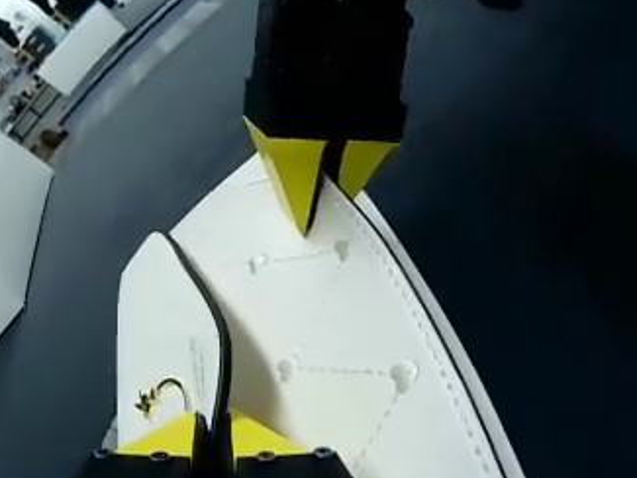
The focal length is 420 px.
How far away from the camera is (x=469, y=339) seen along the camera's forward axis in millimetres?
152

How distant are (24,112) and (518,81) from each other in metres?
5.424

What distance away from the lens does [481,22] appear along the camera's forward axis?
248mm

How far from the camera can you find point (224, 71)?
1.410 ft

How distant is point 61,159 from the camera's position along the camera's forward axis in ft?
2.248

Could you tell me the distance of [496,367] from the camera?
5.52 inches

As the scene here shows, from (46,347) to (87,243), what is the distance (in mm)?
121

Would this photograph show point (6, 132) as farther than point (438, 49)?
Yes

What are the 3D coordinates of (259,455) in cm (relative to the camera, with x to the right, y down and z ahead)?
(-1.1, 4.8, 8.3)

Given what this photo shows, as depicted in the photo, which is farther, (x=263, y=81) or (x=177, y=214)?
(x=177, y=214)

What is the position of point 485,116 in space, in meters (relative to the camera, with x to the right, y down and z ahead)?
(0.093, -0.065, 0.206)

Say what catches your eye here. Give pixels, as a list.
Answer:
- white quilted bag (369,390)

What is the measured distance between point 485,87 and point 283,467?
0.722ft

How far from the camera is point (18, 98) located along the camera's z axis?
3916 millimetres

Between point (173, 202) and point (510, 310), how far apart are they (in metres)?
0.271

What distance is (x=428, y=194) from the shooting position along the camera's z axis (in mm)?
200

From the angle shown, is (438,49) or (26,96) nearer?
(438,49)

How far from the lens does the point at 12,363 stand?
1.144 feet
